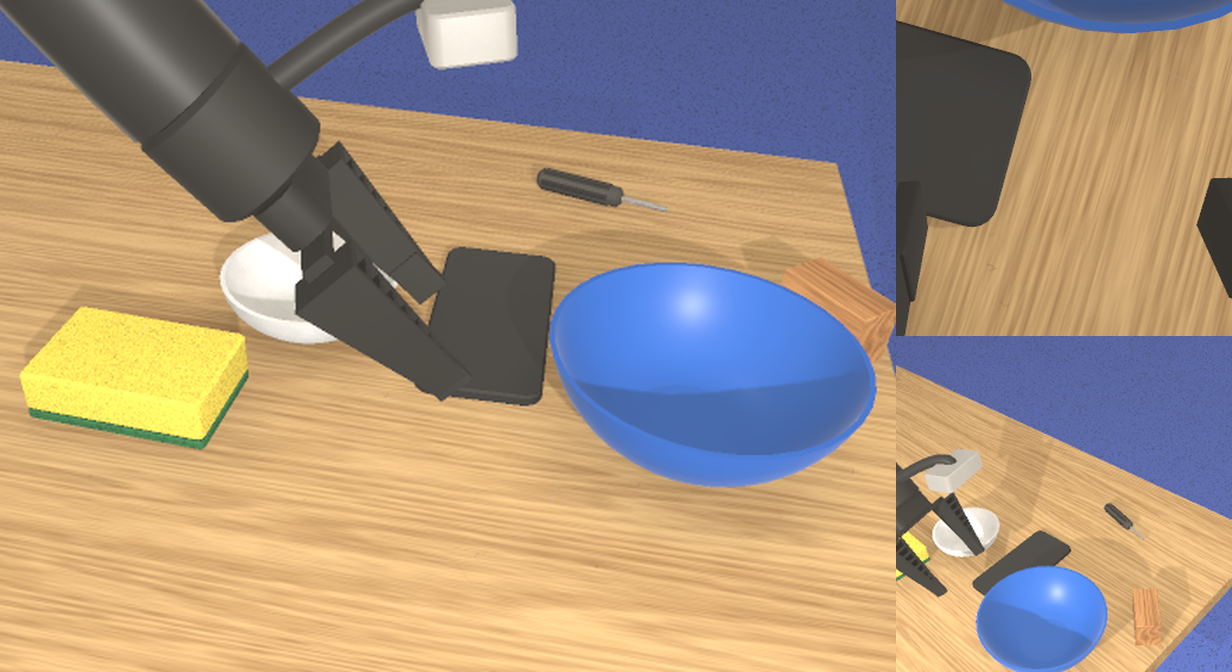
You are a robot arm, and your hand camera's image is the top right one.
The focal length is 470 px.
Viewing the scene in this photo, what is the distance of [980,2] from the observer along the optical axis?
0.656 ft

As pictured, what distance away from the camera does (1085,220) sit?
20.5cm

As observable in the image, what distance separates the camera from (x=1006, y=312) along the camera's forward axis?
198 millimetres

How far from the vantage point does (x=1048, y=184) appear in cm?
20.3

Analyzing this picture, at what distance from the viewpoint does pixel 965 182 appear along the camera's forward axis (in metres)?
0.189

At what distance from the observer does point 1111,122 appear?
0.209m

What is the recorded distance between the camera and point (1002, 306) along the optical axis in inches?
7.81

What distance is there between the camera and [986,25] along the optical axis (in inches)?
7.88
